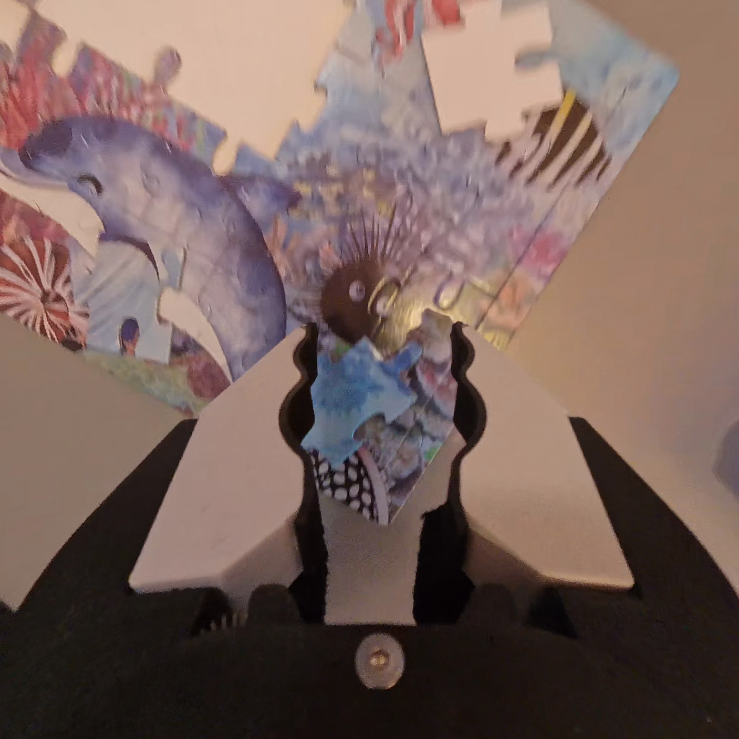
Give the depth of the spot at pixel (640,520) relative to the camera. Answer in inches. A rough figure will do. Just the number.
3
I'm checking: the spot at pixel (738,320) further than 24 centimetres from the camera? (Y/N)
N
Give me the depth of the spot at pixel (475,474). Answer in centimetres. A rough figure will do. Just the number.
8
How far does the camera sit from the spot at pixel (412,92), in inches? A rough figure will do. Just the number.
6
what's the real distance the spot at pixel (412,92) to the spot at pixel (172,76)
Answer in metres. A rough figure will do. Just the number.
0.09
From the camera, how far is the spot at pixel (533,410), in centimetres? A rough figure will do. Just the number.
9
